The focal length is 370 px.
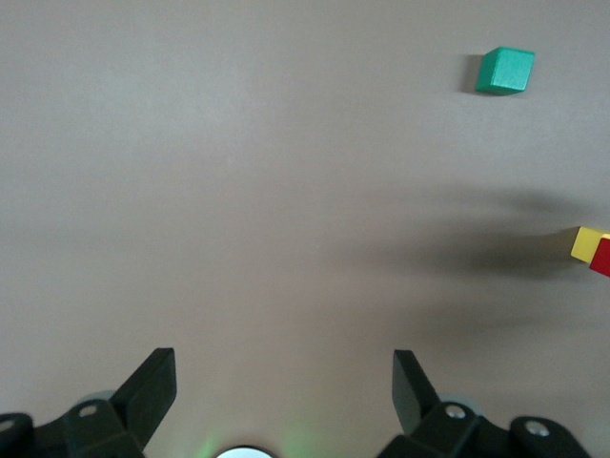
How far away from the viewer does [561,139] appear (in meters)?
0.554

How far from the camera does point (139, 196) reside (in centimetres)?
58.1

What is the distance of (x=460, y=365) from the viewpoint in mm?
645

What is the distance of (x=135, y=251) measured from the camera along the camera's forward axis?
0.602 meters

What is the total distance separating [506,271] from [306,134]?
39.4 centimetres

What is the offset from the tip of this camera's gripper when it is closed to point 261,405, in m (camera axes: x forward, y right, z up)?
(0.504, -0.074, -0.250)

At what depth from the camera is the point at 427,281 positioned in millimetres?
608

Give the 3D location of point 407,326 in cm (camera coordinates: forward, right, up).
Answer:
(62.8, 17.0, -16.0)

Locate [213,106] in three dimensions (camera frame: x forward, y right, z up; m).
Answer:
(0.548, -0.140, 0.188)

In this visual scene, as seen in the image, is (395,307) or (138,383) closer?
(138,383)

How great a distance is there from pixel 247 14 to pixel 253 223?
0.990 feet

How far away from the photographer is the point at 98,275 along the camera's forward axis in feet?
2.011

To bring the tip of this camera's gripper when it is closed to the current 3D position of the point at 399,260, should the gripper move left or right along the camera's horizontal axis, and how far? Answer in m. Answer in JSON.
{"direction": "right", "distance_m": 0.160}

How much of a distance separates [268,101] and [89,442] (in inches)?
20.14

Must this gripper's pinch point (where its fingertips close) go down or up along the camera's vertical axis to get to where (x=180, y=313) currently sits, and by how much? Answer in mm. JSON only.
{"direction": "down", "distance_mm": 75}

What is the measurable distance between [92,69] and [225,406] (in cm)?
59.6

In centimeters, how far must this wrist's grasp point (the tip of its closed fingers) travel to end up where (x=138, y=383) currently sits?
6.3

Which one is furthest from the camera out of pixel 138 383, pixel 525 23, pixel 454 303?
pixel 454 303

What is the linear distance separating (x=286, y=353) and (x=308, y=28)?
516mm

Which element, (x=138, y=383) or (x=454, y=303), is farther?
(x=454, y=303)

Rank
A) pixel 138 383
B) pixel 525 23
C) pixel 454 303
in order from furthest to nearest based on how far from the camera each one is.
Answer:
1. pixel 454 303
2. pixel 525 23
3. pixel 138 383

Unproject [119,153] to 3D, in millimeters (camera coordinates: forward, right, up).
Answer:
(565, -290, 123)

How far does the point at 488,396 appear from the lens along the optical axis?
65.9 centimetres

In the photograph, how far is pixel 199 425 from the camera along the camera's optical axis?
2.236 ft

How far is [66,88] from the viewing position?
54.4cm

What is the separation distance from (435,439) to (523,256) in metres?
0.594
